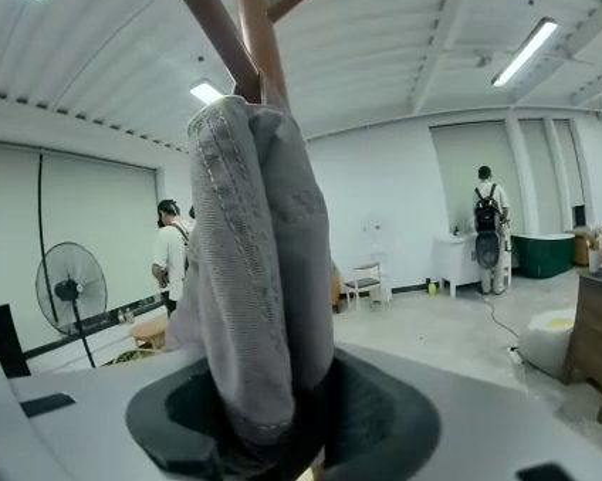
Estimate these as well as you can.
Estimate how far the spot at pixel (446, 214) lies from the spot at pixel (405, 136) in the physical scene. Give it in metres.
Around 1.516 metres.

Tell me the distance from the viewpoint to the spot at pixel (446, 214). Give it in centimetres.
Around 335.3 centimetres.

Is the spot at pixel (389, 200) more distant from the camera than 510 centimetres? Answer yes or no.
No.

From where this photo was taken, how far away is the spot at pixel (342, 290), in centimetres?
Around 378.4 centimetres.

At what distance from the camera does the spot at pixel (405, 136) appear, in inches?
Around 132.9 inches.

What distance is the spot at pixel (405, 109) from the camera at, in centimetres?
Around 316.3 centimetres.

